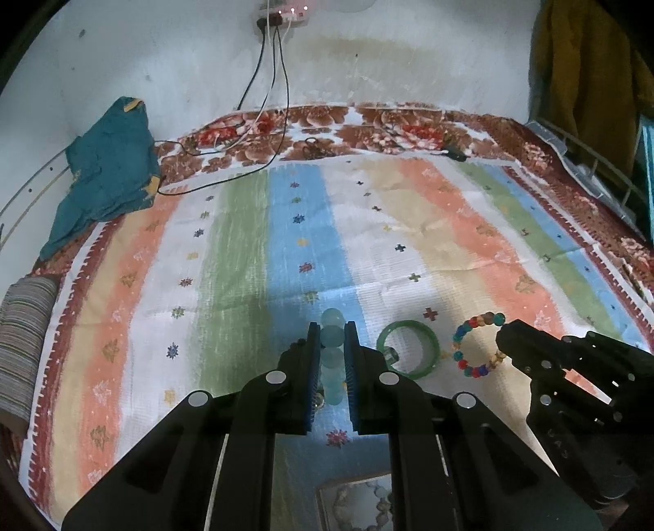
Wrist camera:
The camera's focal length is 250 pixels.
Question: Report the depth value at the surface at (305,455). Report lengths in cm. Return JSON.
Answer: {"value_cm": 19}

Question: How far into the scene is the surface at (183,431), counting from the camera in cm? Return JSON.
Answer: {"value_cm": 5}

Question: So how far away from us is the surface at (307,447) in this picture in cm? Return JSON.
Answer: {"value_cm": 20}

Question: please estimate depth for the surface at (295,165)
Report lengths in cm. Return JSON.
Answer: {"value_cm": 58}

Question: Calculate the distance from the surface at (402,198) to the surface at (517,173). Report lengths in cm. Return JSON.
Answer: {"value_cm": 53}

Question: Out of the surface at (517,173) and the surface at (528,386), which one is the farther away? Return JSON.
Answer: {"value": "surface at (517,173)"}

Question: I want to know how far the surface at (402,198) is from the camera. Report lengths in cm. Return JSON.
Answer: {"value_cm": 48}

